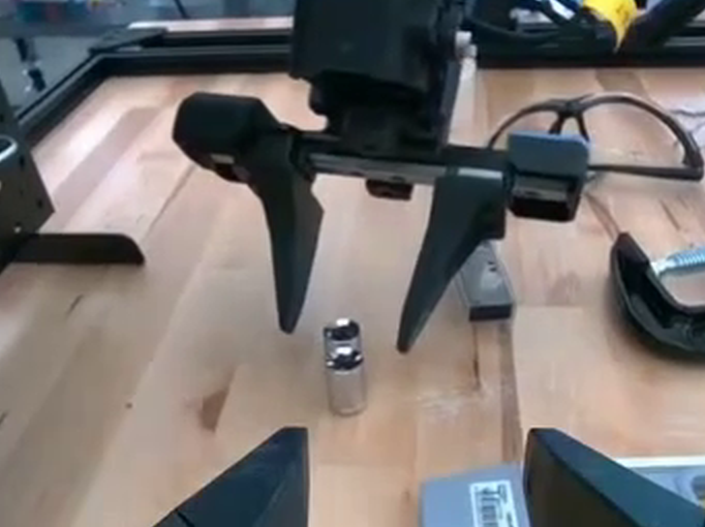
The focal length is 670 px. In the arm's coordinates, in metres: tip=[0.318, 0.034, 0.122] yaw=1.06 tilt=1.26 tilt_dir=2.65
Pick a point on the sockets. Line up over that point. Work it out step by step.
Sockets: at (346, 368)
Where the gripper would land: below the picture
Error right in the picture ≈ -0.029 m
Error up in the picture ≈ 0.144 m
Picture right, in the arm's axes = (cos(yaw), sin(yaw)) = (cos(1.06), sin(1.06)) = (0.489, 0.872)
Picture up, in the arm's axes = (-sin(yaw), cos(yaw)) = (-0.872, 0.489)
Move = error right × picture right + error up × picture up = -0.029 × (0.489, 0.872) + 0.144 × (-0.872, 0.489) = (-0.140, 0.045) m
Goal = tip + move = (0.318, 0.034) + (-0.140, 0.045) = (0.178, 0.079) m
Distance to move = √((-0.140)² + 0.045²) = 0.147 m
Lined up already (within 0.02 m)? 0.147 ≥ 0.02, so no
